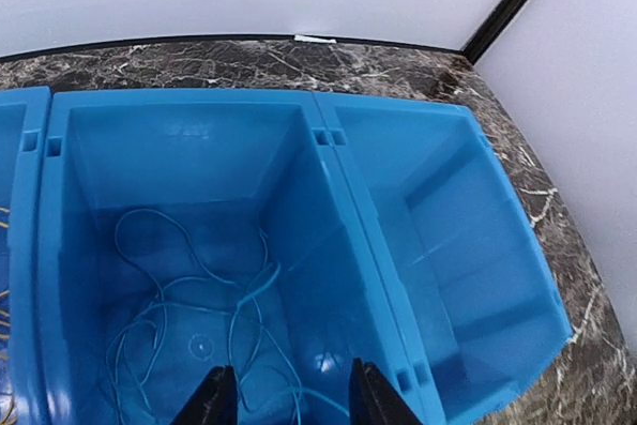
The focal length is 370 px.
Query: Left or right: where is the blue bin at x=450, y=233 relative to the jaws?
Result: Right
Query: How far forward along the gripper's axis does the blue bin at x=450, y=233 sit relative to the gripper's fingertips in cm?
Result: 19 cm
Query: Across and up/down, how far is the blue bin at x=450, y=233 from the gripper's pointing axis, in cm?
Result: Right by 14 cm, down by 7 cm
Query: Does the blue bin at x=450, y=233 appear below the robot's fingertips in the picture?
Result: No
